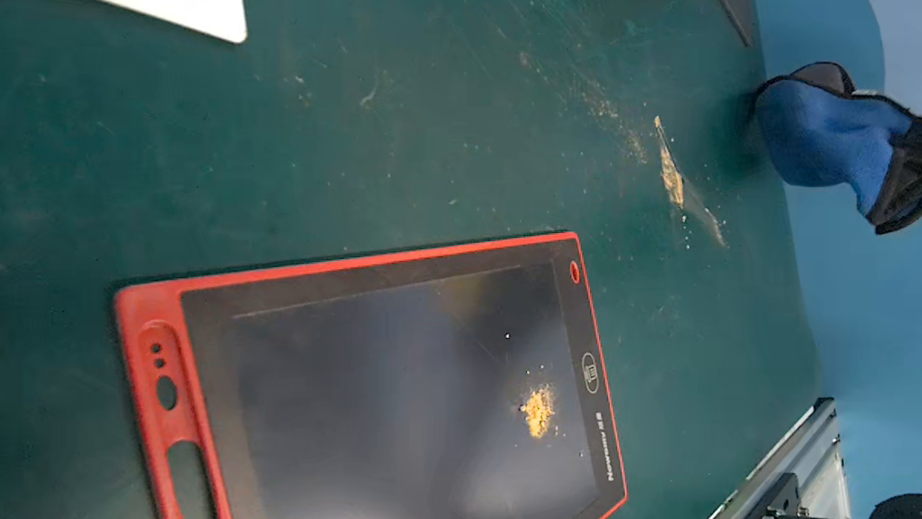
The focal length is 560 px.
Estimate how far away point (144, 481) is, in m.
0.148
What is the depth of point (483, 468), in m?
0.239
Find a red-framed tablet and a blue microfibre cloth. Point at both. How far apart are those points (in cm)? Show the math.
Red-framed tablet: pixel (383, 396), depth ≈ 20.5 cm
Blue microfibre cloth: pixel (829, 136), depth ≈ 48.0 cm
Gap across the image ≈ 37.3 cm
Depth gap = 48.0 − 20.5 = 27.5 cm
Straight-line distance = √(gap across the image² + depth gap²) = √(37.3² + 27.5²) = 46.3 cm
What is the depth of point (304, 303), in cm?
18.5
